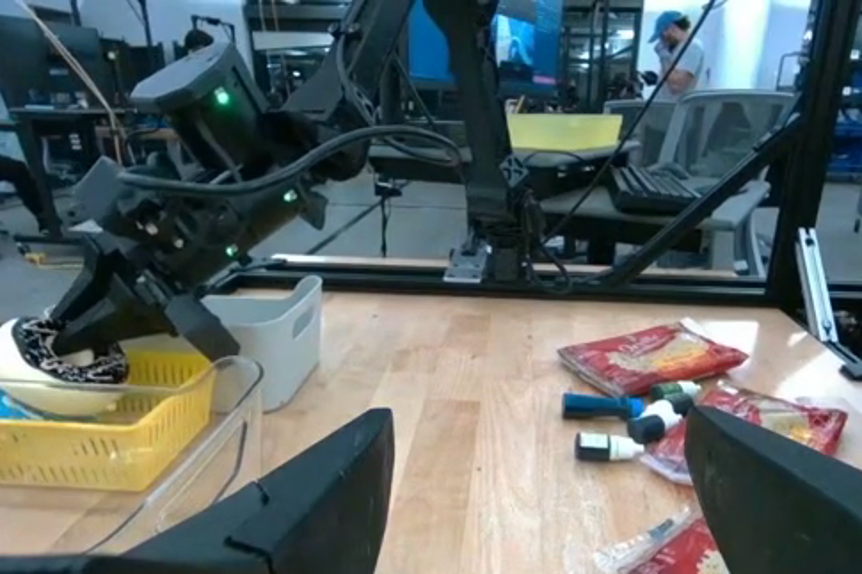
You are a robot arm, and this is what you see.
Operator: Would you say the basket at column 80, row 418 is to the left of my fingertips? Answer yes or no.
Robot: Yes
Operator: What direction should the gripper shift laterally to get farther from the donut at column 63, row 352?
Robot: Right
